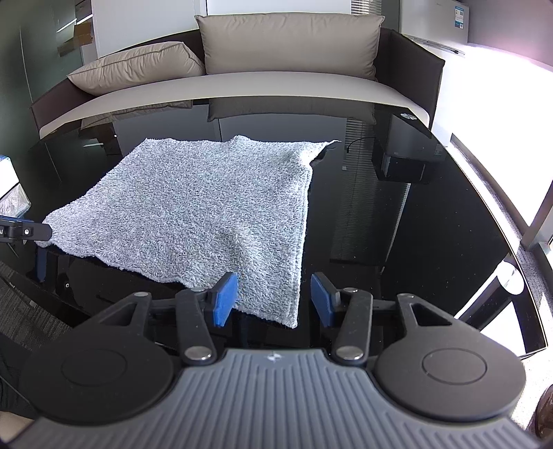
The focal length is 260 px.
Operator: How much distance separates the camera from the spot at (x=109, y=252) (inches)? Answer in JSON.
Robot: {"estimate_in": 7.8}
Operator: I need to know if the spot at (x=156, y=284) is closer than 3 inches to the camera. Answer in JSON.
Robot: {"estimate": false}
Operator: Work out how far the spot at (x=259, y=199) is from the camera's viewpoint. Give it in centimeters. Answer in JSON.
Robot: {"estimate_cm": 24.7}
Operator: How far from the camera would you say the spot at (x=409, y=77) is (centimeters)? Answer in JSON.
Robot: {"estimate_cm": 81.6}
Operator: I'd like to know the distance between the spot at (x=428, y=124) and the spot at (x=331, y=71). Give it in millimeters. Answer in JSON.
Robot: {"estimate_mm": 610}
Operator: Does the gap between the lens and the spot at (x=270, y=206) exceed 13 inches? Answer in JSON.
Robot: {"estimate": false}
